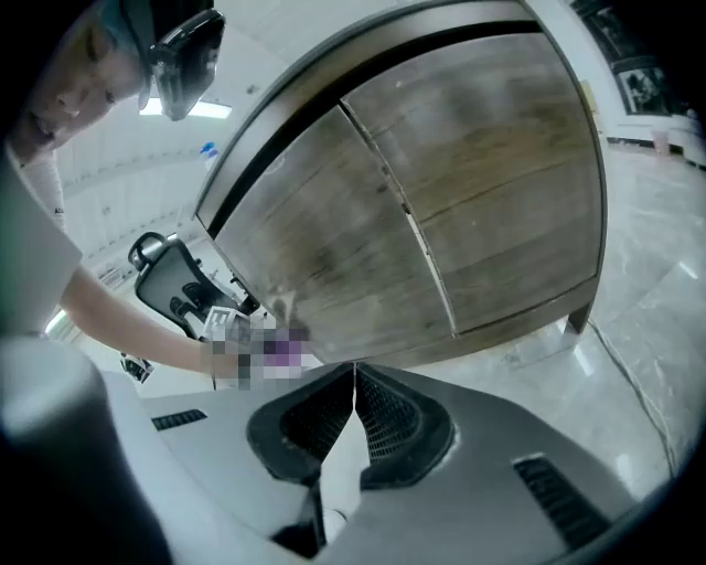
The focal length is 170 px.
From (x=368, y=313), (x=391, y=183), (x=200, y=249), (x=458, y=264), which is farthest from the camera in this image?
(x=200, y=249)

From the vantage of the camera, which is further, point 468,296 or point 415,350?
point 415,350

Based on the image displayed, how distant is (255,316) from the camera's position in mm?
1074

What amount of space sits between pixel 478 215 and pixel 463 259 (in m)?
0.07

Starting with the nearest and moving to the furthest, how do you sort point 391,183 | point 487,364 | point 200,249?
point 391,183, point 487,364, point 200,249

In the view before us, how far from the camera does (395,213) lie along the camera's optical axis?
0.22m

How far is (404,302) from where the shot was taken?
29.9 cm

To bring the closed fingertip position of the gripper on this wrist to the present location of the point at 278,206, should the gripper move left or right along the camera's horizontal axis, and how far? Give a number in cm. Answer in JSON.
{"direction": "left", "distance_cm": 11.8}

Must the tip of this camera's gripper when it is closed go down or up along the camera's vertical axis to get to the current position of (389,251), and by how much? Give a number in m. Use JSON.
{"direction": "up", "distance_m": 0.101}

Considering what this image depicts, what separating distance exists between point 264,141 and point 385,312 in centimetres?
35.9

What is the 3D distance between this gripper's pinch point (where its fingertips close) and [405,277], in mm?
198

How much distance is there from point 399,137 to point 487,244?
7.70 inches

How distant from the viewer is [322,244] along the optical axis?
27.0 cm

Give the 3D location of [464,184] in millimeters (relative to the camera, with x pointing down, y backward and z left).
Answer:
(-128, -180, -146)

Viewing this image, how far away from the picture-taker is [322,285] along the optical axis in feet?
1.03

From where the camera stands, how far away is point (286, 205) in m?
0.24

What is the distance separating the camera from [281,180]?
22.3 cm

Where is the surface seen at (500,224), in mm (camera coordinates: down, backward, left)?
(-84, -191, -212)

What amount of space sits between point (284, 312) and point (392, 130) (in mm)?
408

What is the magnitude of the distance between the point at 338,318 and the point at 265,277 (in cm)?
18.1

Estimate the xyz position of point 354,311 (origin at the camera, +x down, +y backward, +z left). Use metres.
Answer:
(0.061, -0.334, 0.000)

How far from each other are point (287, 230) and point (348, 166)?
0.14 m

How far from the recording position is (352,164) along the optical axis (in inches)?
7.76

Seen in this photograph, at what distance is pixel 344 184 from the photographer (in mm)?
214

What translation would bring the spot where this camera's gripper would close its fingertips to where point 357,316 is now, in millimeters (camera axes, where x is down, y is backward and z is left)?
(17, -232, -14)

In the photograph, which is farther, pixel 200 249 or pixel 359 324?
pixel 200 249

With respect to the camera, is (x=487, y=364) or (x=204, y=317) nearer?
(x=487, y=364)
